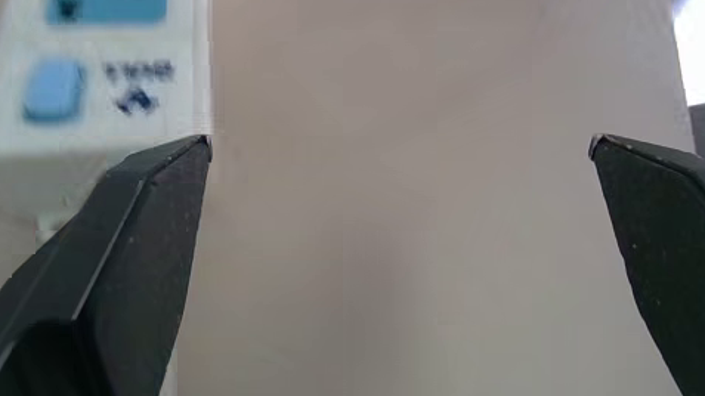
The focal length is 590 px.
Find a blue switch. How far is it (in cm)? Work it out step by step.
Pixel: (55, 83)
Opposite edges: (25, 90), (82, 90)
Apparent size = 82 - 25 = 57 px
Physical size ≈ 1.3 cm
Distance from the camera = focal length × physical size / apparent size = 590 × 1.3 / 57 = 13.5 cm
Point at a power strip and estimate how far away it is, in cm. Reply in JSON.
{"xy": [98, 76], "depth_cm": 14.9}
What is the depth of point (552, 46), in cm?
23.2
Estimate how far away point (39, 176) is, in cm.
14.1
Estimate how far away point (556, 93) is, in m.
0.217
